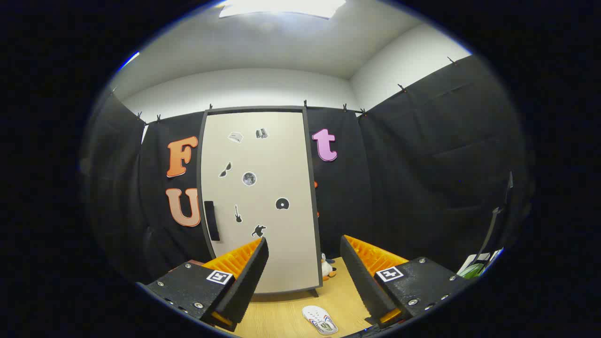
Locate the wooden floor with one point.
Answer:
[286,314]

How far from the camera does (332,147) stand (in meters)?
1.245

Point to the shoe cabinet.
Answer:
[260,196]

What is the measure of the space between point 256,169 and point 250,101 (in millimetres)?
1178

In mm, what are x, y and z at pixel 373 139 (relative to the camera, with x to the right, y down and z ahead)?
(528, -312, 1070)

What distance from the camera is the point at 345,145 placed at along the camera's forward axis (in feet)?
4.268

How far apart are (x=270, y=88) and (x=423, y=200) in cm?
174.2

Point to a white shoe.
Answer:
[319,320]

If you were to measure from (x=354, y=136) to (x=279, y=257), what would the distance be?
1186 mm

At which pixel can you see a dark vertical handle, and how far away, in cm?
(211, 220), 37.9 cm

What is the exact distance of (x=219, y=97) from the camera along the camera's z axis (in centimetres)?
117.1

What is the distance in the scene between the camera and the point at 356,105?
1.568m

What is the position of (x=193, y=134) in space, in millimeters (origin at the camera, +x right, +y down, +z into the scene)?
(-855, -361, 929)

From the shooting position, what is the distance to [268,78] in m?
1.364

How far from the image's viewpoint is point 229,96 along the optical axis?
3.960ft

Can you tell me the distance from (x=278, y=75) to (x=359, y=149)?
1.328m

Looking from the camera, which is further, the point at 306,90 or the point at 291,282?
the point at 306,90

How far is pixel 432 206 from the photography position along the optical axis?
0.629 meters

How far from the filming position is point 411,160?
0.772m

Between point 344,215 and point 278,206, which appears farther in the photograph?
point 344,215

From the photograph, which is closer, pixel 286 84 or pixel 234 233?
pixel 234 233

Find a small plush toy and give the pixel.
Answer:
(327, 268)
